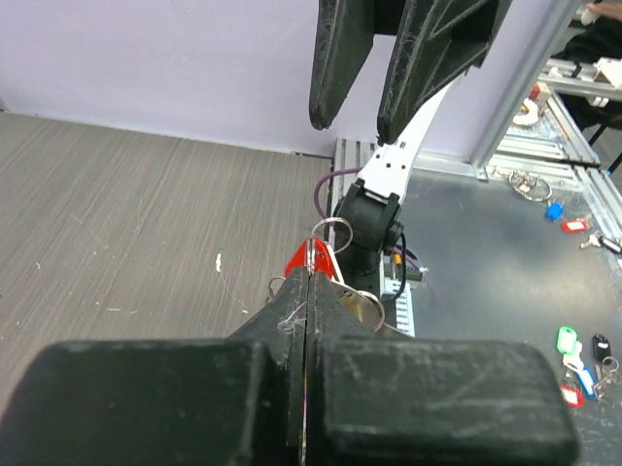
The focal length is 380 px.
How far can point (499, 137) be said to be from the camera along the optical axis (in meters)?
0.729

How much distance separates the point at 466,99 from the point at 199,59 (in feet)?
1.595

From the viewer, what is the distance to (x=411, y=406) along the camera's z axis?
0.102ft

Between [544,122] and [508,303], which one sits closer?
[508,303]

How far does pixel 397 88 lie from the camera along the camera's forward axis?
127mm

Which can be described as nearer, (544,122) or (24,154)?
(24,154)

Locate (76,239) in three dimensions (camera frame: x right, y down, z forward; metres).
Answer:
(-0.347, 0.007, 0.559)

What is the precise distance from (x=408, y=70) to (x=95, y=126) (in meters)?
0.773

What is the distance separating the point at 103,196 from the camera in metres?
0.619

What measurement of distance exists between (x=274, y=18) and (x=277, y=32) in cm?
2.1

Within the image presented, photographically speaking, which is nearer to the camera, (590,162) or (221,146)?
(221,146)

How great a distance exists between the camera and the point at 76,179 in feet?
2.092

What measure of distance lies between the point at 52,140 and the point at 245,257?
450 millimetres

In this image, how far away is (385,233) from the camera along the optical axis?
1.547ft

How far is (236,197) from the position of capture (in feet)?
2.133

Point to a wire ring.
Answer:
(330, 231)

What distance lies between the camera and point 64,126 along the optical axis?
724 millimetres

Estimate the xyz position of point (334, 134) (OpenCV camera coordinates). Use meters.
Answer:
(0.049, -0.204, 0.778)
